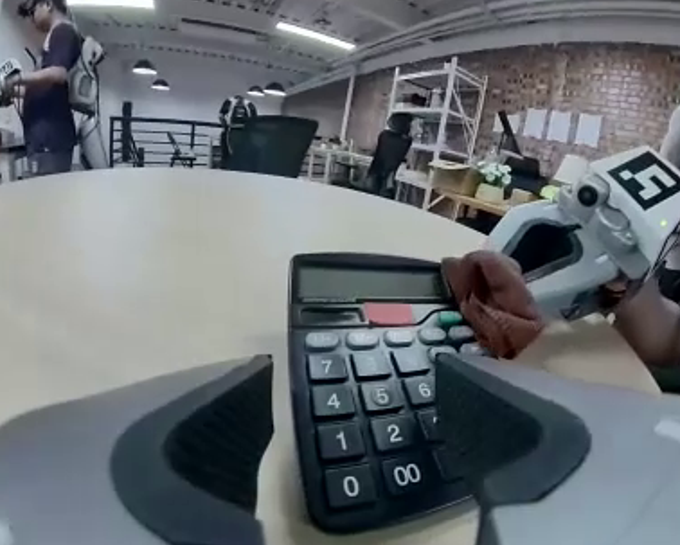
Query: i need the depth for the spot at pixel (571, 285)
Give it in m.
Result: Roughly 0.154 meters.
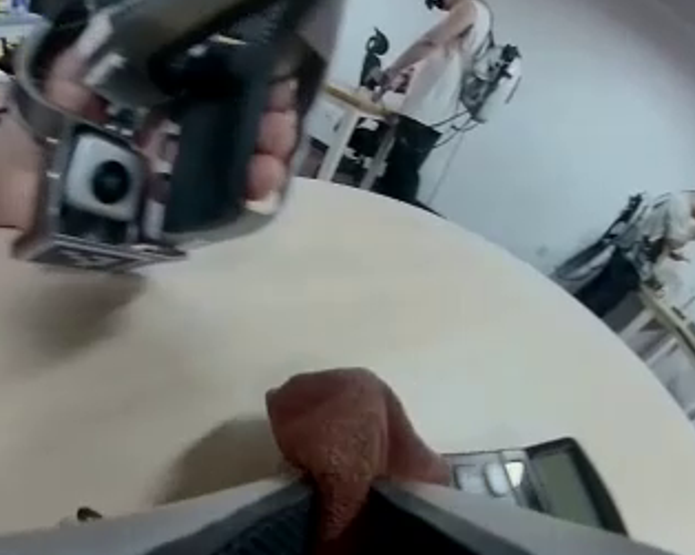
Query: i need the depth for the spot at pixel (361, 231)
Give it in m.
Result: Roughly 0.350 meters.
